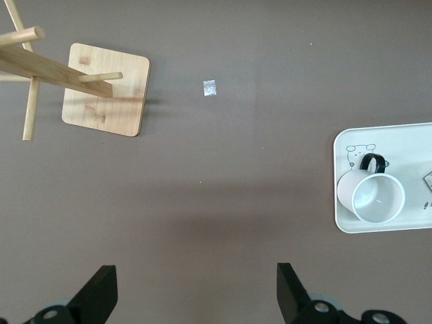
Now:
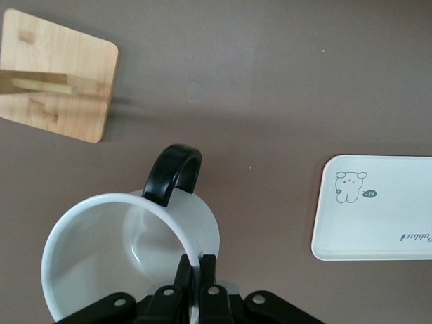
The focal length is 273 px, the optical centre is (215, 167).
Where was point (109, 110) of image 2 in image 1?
[144, 109]
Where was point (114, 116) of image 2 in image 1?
[148, 114]
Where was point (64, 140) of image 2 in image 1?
[109, 137]
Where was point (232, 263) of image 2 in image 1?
[257, 241]
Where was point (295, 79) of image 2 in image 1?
[291, 69]
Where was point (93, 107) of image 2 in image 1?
[132, 108]
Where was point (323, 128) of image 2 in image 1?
[322, 107]
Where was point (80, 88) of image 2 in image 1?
[122, 93]
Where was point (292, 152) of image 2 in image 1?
[298, 131]
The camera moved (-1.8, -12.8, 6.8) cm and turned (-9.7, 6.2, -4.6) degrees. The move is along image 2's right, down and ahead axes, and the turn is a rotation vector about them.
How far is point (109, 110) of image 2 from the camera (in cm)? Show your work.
In image 1: (144, 109)
Lens distortion: small
With the camera's turn undone = (144, 109) rotated by (9.7, -6.2, 4.6) degrees = (114, 48)
Shift in y = 48 - 110 = -62 px
Pixels from centre = 48 - 167 = -119 px
Depth = (focal length × move down - pixels from centre × move ahead) / shift = (273 × (-12.8) - (-119) × 6.8) / (-62) = (-3494.4 - (-809.2)) / (-62) = -2685.2 / (-62) = 43.3 cm
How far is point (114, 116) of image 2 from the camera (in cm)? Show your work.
In image 1: (148, 114)
Lens distortion: small
With the camera's turn undone = (148, 114) rotated by (9.7, -6.2, 4.6) degrees = (118, 54)
Shift in y = 54 - 116 = -62 px
Pixels from centre = 54 - 167 = -113 px
Depth = (focal length × move down - pixels from centre × move ahead) / shift = (273 × (-12.8) - (-113) × 6.8) / (-62) = (-3494.4 - (-768.4)) / (-62) = -2726 / (-62) = 44.0 cm
